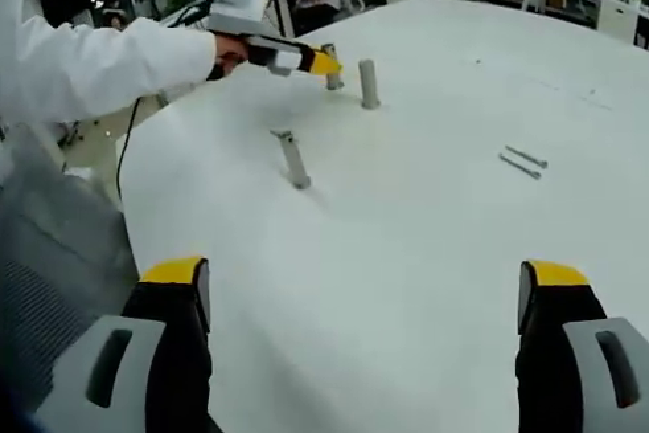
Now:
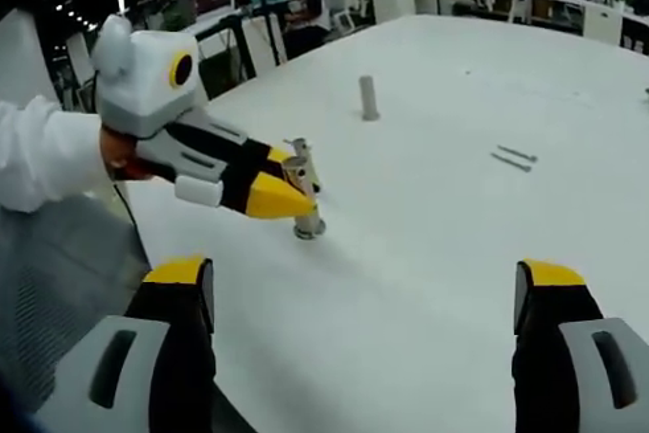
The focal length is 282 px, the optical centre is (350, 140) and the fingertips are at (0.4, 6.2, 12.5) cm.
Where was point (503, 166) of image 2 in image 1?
[511, 170]
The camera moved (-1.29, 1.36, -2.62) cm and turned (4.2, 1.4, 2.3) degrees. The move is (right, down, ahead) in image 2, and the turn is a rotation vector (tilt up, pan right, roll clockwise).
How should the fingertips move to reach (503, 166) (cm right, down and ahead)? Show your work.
Same point in image 1: (511, 170)
Lens distortion: significant, but it mostly cancels in the depth
With the camera's turn undone = (511, 170) rotated by (-4.2, -1.4, -2.3) degrees = (505, 184)
Shift in y = 184 - 166 = 18 px
Pixels from centre = 184 - 140 = 44 px
Depth = (focal length * move down - pixels from centre * move ahead) / shift = (282 * 1.36 - 44 * (-2.62)) / 18 = (383.52 - (-115.28)) / 18 = 498.8 / 18 = 27.7 cm
Right of the camera: about 16.8 cm
Down from the camera: about 2.9 cm
Offset = (right, down, depth) - fingertips = (16.8, 2.9, 27.7) - (0.4, 6.2, 12.5) = (16.4, -3.3, 15.2) cm
Between the fingers? no
